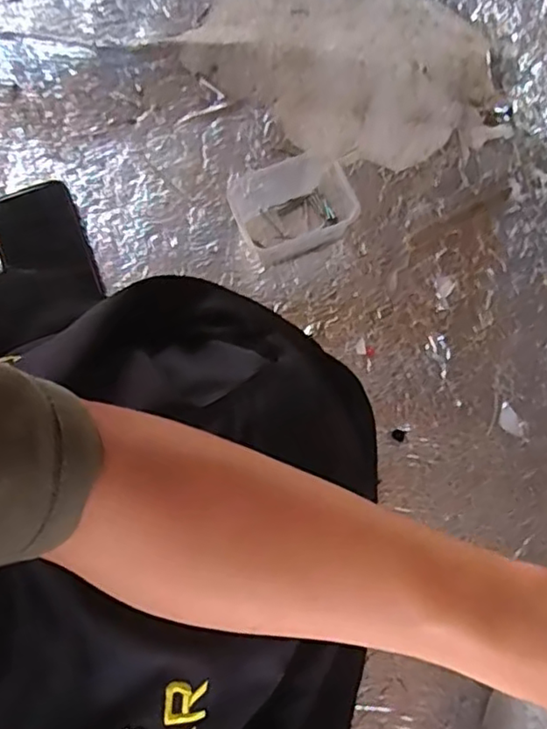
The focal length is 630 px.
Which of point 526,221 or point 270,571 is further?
point 526,221

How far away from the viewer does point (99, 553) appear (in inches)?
11.02

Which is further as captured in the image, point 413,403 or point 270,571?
point 413,403

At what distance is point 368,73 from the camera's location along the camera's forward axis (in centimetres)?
63.3

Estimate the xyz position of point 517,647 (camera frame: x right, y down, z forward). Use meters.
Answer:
(0.103, 0.120, 0.260)

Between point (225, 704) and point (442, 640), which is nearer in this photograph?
point (442, 640)

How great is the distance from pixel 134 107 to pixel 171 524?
0.510 metres

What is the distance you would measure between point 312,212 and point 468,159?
0.166m

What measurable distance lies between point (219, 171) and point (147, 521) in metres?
0.445

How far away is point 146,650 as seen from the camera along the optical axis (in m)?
0.313

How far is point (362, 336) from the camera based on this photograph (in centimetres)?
57.9

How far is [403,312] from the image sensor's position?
1.919 ft

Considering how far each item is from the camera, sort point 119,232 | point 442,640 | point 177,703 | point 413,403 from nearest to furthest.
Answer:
point 442,640, point 177,703, point 413,403, point 119,232

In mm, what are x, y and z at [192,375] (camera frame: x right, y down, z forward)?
(-46, 7, 359)

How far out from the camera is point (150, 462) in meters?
0.279

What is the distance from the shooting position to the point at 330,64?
63.9cm

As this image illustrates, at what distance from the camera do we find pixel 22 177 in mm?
640

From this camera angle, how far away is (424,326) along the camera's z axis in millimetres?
580

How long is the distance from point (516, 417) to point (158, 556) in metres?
0.384

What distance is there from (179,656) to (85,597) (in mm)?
56

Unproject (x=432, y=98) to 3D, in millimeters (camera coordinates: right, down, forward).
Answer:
(160, -267, 641)

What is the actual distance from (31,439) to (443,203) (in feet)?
1.611

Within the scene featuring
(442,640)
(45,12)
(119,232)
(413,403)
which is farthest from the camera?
(45,12)
